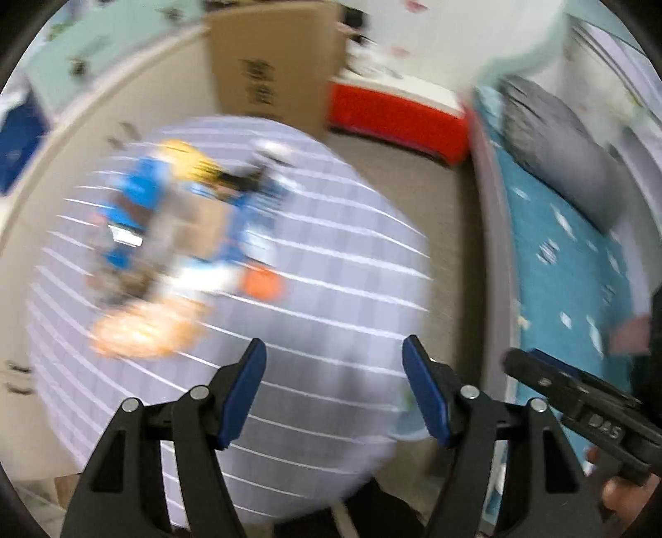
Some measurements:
Which is closer to where the photo was taken from, the spot at pixel (269, 106) or the spot at pixel (393, 286)?
Answer: The spot at pixel (393, 286)
What distance separates the spot at pixel (244, 128) from the camera?
Answer: Approx. 323 mm
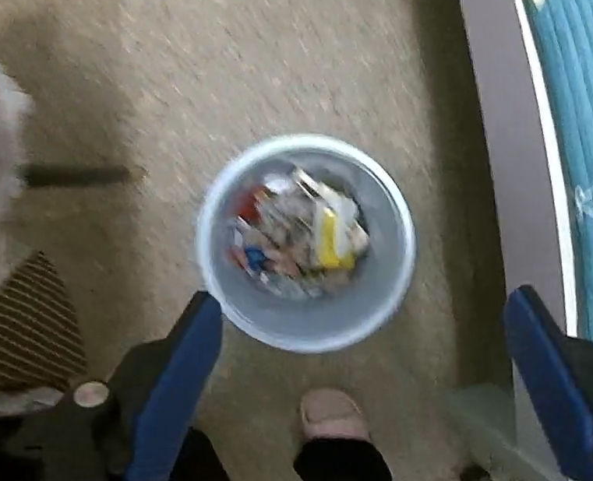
Which is closer to where the photo was taken from, the spot at pixel (515, 304) or the spot at pixel (204, 110)?
Answer: The spot at pixel (515, 304)
What distance separates the spot at pixel (541, 353) from the camera?
Answer: Approx. 91 mm
